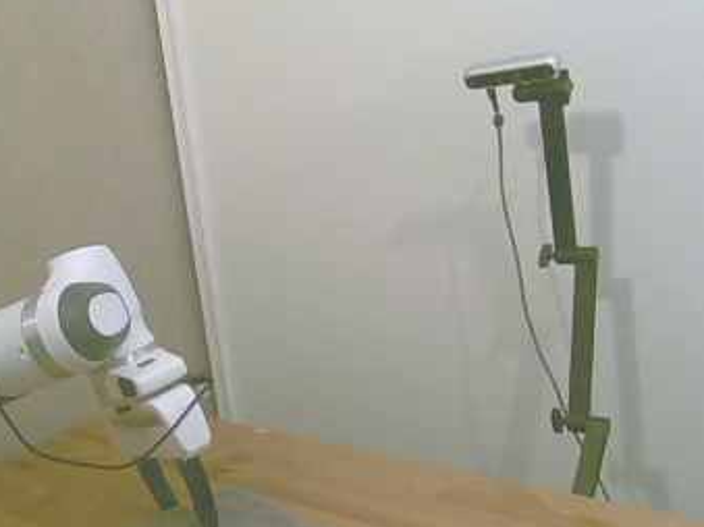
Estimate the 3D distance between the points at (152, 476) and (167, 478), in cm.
2.0
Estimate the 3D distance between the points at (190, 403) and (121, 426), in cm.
14.5
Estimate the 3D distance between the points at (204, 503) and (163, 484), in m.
0.10
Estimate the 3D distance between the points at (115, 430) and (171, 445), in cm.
14.2
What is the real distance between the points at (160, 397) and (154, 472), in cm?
16.1
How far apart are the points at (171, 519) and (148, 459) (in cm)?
7.9
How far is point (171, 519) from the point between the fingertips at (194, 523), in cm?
4.1
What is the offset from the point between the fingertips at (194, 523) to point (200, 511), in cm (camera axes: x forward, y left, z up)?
-5.1, -1.1, 2.7
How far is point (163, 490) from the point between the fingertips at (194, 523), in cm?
5.9
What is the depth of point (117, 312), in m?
0.86
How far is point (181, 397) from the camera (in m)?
0.88
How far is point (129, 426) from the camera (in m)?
0.97
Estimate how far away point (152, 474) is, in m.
0.99
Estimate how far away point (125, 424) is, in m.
0.98
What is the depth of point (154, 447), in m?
0.93
